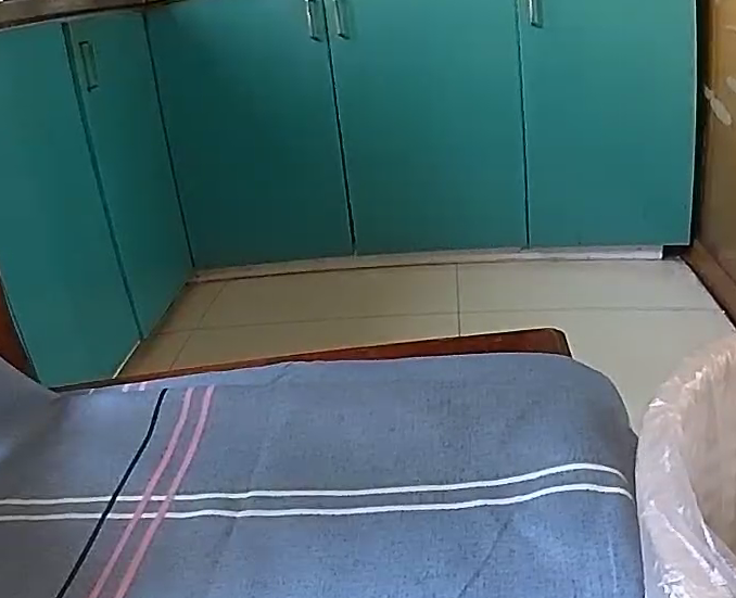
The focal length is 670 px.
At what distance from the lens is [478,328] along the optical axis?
1.371 metres

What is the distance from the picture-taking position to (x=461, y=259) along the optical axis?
65.07 inches

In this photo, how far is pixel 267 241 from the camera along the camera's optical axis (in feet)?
5.473

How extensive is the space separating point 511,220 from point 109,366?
3.191ft

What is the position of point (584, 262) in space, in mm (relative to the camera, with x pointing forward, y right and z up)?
(1610, 533, 104)

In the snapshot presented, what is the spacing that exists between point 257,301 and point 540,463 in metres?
1.332

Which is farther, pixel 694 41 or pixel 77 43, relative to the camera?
pixel 694 41

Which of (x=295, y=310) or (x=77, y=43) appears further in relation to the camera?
(x=295, y=310)

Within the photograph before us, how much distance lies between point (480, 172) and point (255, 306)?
2.006ft

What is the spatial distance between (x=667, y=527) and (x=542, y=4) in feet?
4.628

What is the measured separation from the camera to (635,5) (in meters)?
1.336

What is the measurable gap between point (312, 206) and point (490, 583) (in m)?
1.425

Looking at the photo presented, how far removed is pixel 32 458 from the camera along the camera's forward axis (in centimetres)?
38.5

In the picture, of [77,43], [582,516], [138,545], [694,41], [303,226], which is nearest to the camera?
[582,516]

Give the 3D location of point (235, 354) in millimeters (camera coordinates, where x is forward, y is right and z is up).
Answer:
(1378, -277, -110)

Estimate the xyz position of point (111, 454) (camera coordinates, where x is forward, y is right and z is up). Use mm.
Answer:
(376, -156, -88)

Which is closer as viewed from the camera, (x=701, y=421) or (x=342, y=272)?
(x=701, y=421)

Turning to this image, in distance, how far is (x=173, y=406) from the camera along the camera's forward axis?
1.312 ft

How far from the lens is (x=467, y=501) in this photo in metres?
0.295

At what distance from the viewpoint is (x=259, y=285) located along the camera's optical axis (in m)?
1.673

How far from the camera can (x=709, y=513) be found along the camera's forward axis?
0.949 feet

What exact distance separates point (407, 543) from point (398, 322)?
1149 mm

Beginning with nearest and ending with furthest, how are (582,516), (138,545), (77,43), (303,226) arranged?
(582,516), (138,545), (77,43), (303,226)
